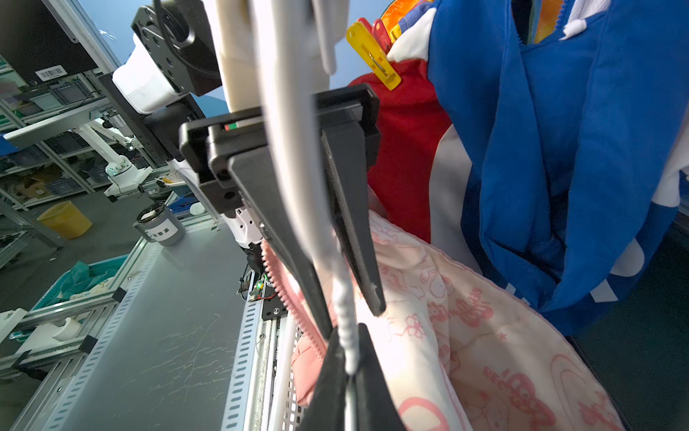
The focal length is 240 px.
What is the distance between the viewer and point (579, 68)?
0.187m

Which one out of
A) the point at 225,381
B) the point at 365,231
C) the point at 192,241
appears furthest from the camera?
the point at 192,241

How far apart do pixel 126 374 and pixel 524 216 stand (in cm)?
77.2

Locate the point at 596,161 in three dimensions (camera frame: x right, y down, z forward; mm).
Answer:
(195, -30, 186)

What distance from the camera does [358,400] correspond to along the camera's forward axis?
6.5cm

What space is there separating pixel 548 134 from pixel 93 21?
0.883 meters

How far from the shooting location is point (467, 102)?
196mm

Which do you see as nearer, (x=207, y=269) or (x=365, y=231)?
(x=365, y=231)

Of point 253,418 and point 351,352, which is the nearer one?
point 351,352

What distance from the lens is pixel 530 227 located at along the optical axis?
0.223 meters

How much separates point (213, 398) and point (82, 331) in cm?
48.4

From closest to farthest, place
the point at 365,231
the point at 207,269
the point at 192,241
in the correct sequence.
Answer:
1. the point at 365,231
2. the point at 207,269
3. the point at 192,241

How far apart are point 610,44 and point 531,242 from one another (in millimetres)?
155

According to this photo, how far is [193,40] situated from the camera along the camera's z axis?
202mm

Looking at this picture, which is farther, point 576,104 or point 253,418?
point 253,418

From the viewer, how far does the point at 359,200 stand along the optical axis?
0.344ft

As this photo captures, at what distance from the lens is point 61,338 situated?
2.026 feet

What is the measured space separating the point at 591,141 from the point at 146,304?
91.2 cm

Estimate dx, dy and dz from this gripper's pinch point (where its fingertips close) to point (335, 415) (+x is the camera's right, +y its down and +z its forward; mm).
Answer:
(-3, -3, -37)

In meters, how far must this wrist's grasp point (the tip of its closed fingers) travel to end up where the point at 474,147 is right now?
0.192

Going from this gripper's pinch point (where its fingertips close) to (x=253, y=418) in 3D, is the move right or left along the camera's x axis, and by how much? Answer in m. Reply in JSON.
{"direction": "left", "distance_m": 0.154}

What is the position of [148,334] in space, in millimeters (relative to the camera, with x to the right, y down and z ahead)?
(-469, 292, 579)

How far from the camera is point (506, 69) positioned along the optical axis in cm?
18.1

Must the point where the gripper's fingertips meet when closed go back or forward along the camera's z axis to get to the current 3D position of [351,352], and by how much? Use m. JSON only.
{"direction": "back", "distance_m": 0.021}

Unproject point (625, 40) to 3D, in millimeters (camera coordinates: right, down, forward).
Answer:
(205, -111, 175)

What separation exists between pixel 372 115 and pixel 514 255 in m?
0.198

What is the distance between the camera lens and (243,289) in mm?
604
